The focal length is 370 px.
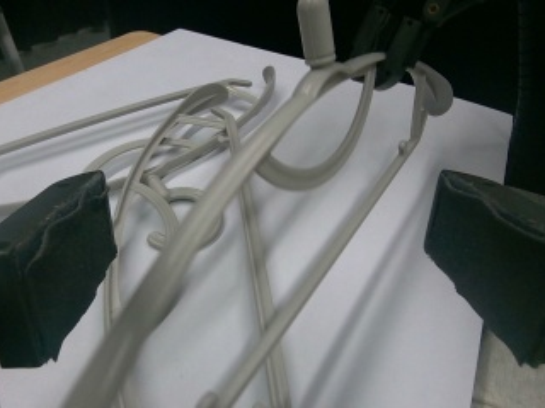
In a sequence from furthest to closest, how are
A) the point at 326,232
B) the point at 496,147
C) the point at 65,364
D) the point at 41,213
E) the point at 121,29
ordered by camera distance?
the point at 121,29 → the point at 496,147 → the point at 326,232 → the point at 65,364 → the point at 41,213

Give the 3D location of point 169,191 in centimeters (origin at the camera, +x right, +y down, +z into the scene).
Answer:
(-8.5, -1.0, 29.8)

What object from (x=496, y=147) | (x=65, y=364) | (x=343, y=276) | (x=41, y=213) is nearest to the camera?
(x=41, y=213)

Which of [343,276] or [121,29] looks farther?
[121,29]

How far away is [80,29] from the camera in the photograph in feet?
7.615

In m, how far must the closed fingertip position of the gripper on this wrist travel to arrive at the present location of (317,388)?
0.136

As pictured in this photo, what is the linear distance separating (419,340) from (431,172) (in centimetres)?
18.3

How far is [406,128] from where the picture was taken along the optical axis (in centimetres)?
41.6

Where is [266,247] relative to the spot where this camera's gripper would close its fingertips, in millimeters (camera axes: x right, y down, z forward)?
(-6, 30, 162)

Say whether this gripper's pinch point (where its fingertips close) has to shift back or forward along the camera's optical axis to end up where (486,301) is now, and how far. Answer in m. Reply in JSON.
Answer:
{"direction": "back", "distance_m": 0.031}

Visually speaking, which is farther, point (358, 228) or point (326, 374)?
point (358, 228)

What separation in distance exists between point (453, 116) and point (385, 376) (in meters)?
0.341

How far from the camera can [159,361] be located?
0.205 m

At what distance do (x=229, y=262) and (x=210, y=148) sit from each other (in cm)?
13.3

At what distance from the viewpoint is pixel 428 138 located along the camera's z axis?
406mm

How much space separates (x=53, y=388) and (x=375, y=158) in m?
0.317

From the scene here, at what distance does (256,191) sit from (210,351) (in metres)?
0.147

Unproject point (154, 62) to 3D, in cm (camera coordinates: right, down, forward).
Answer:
(-16.6, -19.9, 50.4)

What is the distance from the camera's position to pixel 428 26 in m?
0.203

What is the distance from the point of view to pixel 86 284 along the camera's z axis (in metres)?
0.079

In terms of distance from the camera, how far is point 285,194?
1.050 feet

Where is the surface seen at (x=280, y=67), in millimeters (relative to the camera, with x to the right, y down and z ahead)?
(10, -191, 516)

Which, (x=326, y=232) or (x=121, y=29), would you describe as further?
(x=121, y=29)

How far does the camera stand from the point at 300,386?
203 millimetres

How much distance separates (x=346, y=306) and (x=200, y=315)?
0.094 metres

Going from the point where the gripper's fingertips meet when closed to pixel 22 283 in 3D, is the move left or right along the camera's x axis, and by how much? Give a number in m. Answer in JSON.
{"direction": "left", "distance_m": 0.044}

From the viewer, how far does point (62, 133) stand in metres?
0.332
